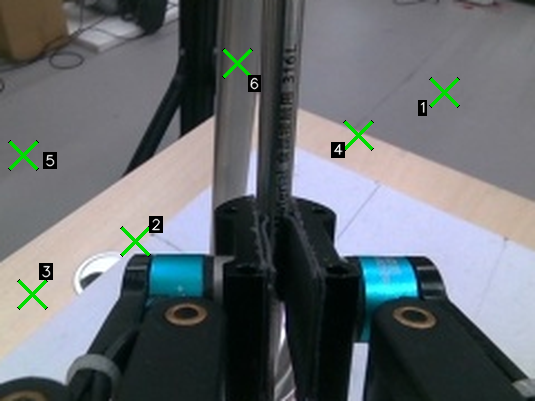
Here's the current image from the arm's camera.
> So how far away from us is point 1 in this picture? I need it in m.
2.116
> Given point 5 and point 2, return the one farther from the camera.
point 5
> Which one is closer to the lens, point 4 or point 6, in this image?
point 6
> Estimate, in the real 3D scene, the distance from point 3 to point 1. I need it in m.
2.051
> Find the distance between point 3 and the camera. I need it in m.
0.361
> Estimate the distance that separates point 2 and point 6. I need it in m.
0.262
